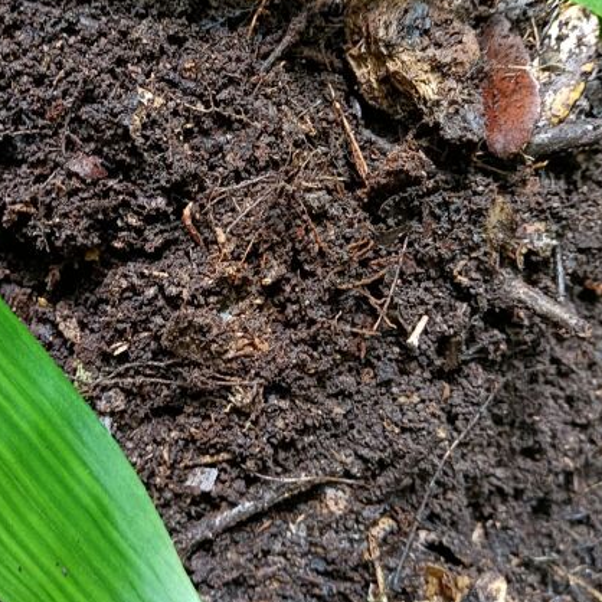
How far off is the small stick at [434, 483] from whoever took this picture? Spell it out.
two hundred seventy-nine millimetres
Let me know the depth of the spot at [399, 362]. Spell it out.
two hundred eighty-one millimetres
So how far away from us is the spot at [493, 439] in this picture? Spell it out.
two hundred ninety millimetres
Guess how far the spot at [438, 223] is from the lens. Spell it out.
two hundred eighty-two millimetres
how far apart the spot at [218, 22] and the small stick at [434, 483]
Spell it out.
one hundred fifty millimetres
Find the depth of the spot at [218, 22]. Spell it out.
two hundred eighty-two millimetres
